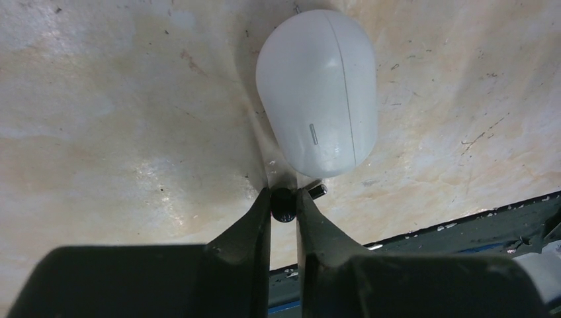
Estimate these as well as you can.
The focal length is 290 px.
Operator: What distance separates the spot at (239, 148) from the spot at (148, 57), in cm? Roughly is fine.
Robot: 5 centimetres
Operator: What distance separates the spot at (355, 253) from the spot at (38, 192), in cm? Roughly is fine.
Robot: 13 centimetres
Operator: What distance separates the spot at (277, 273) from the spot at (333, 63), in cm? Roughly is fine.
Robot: 18 centimetres
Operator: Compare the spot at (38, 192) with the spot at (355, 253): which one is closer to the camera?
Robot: The spot at (355, 253)
